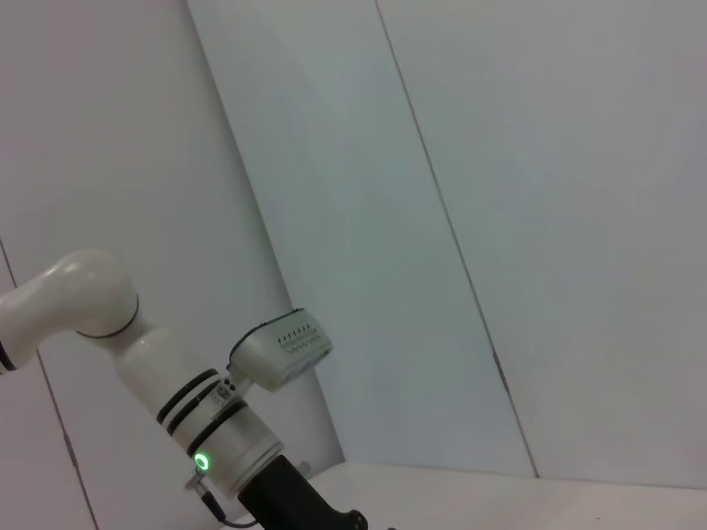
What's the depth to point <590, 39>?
58.3 cm
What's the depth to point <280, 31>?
92.3 cm
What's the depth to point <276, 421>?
107.7 cm
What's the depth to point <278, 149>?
100.7 cm
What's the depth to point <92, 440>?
91.3 cm
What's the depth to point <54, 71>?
93.7 cm
